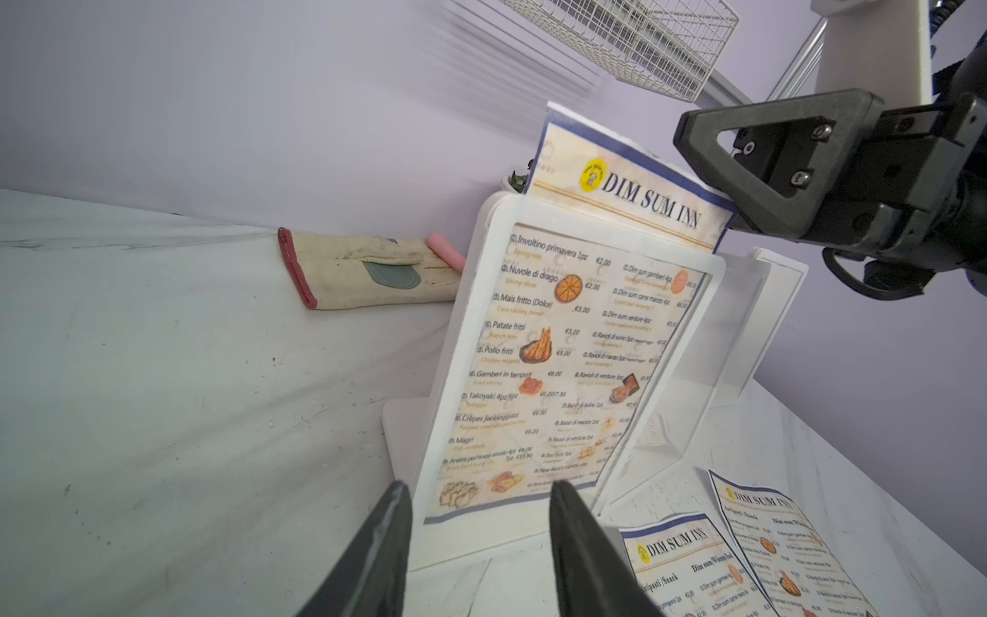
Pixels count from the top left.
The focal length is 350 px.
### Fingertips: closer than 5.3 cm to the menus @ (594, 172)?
no

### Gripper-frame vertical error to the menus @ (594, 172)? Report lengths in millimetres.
Shift 68 mm up.

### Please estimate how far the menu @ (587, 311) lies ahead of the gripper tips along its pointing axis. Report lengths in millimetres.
It's 95 mm.

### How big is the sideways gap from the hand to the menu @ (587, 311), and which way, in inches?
Estimate: 2.1 in to the right.

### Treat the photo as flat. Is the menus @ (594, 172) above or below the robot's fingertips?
In the photo, the menus @ (594, 172) is above the robot's fingertips.

